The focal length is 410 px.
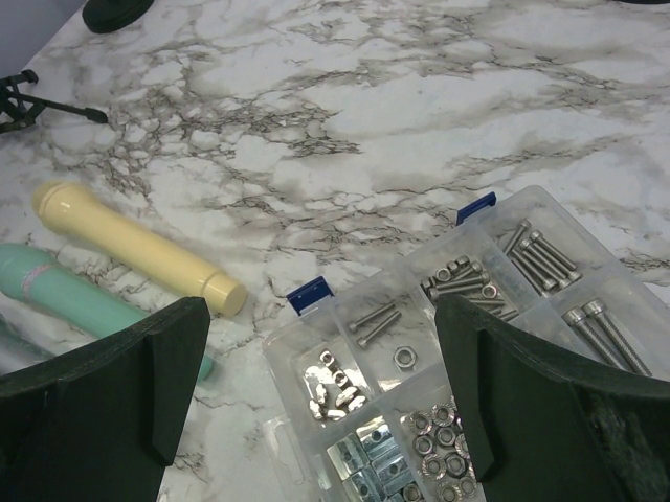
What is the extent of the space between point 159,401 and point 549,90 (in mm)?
361

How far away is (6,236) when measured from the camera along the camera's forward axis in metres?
0.415

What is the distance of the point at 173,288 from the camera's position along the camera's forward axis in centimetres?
30.9

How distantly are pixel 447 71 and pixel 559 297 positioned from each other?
0.242m

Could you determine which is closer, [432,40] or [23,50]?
[432,40]

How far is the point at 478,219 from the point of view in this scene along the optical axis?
251mm

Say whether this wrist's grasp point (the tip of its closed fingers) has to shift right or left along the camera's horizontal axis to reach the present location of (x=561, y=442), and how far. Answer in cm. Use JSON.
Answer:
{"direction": "right", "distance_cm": 4.3}

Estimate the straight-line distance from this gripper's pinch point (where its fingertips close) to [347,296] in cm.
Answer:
11.8

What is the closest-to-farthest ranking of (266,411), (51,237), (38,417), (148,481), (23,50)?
(38,417) < (148,481) < (266,411) < (51,237) < (23,50)

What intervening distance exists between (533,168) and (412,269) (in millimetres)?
121

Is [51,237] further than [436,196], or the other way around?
[51,237]

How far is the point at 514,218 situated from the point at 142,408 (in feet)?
0.828

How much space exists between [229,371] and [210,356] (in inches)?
0.80

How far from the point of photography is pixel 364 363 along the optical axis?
26.3 centimetres

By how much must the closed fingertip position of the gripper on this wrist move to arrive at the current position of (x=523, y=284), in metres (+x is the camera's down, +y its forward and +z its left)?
(-0.002, 0.079, -0.110)

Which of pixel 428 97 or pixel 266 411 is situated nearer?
pixel 266 411

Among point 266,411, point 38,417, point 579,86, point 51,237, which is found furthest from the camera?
point 51,237

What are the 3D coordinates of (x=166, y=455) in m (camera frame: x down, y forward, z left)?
(0.056, 0.112, 0.047)

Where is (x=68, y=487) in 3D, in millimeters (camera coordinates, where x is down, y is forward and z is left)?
(42, 73, 49)

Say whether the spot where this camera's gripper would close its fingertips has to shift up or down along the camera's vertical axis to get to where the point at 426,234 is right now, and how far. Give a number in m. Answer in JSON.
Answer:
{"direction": "up", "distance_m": 0.033}

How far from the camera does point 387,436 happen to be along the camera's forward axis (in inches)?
9.15

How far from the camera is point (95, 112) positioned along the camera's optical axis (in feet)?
1.505

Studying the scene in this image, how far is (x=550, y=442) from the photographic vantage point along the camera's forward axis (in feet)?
0.234

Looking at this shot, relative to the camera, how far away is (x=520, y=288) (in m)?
0.232

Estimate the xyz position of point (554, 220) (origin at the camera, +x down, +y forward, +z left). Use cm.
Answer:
(-2.2, 27.2, -14.4)

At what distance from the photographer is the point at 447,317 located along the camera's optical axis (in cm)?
13.7

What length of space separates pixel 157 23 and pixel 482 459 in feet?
2.095
